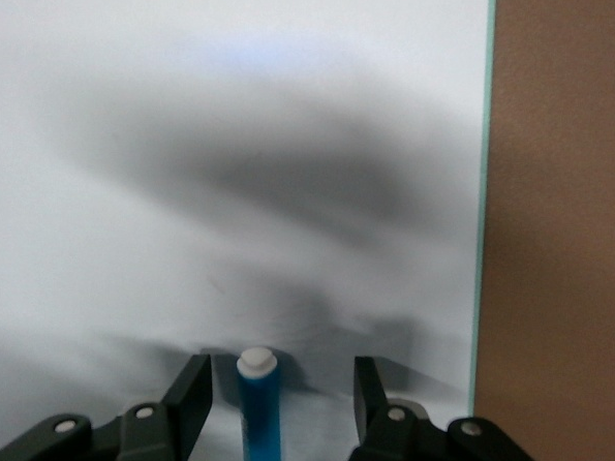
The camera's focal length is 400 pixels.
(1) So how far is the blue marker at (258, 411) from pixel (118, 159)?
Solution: 10.6 cm
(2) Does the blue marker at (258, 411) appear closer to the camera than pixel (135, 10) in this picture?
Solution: no
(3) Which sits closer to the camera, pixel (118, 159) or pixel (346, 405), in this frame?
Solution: pixel (118, 159)
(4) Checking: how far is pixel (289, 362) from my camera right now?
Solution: 15.8 cm
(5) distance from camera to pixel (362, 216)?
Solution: 14.1 cm
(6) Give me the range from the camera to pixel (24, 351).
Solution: 16.3 cm
